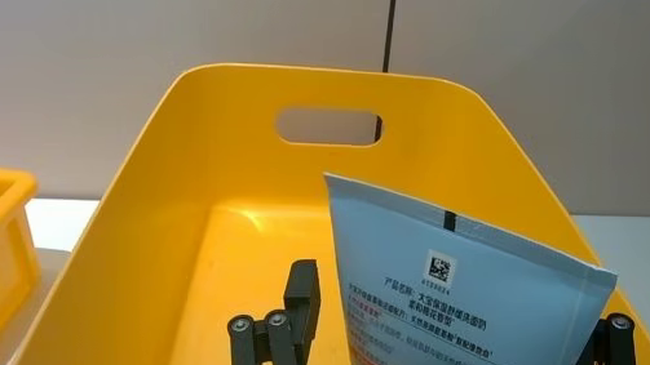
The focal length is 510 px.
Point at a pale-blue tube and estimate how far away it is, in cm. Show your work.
Position in the image: (463, 279)
Opposite edges: (339, 277), (579, 353)
Apparent size = √((579 − 339)² + (353 − 277)²) = 252 px
True size ≈ 6.7 cm
Distance from the camera = focal length × true size ÷ apparent size = 510 × 6.7 ÷ 252 = 13.6 cm
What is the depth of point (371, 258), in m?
0.139
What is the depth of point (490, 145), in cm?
32.8
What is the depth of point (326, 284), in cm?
32.9
